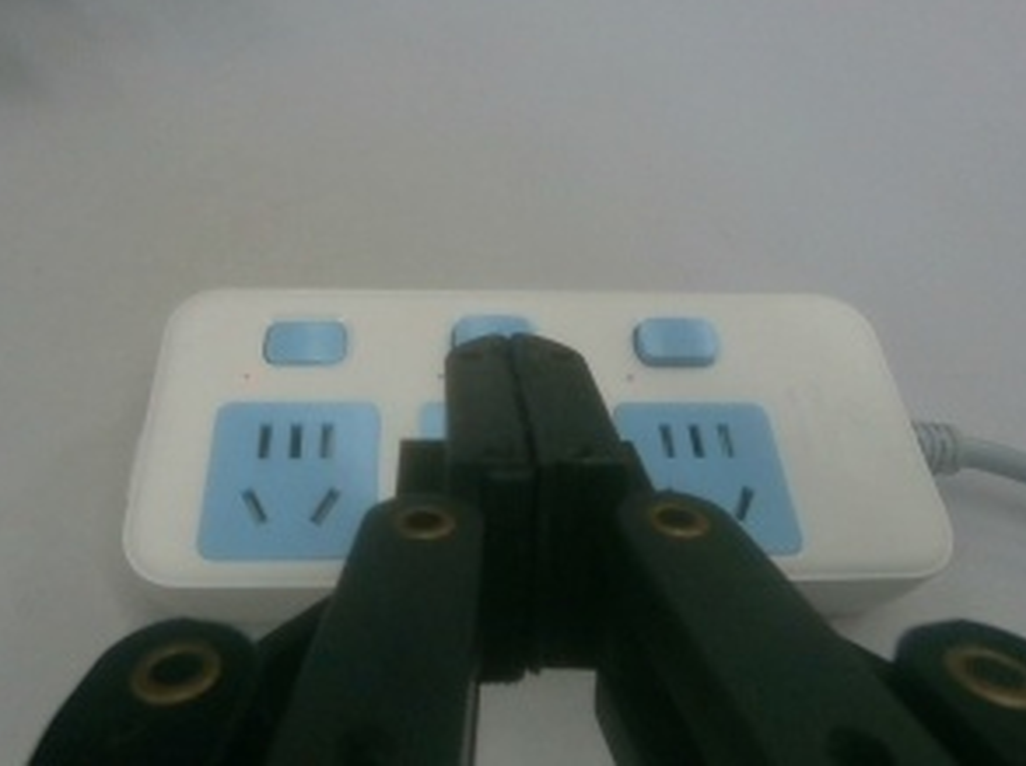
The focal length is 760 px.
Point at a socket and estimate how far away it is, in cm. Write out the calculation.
Pixel: (295, 452)
Endpoints: (208, 480), (376, 480)
Size in the image = 376 − 208 = 168 px
Physical size ≈ 3.4 cm
Depth = focal length × physical size / size in the image = 760 × 3.4 / 168 = 15.4 cm
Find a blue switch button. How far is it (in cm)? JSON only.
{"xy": [674, 341], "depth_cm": 17.3}
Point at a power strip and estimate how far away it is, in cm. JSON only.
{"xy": [744, 379], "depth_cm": 17.1}
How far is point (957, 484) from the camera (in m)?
0.191
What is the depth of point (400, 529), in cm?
7.2
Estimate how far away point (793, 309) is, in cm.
18.3
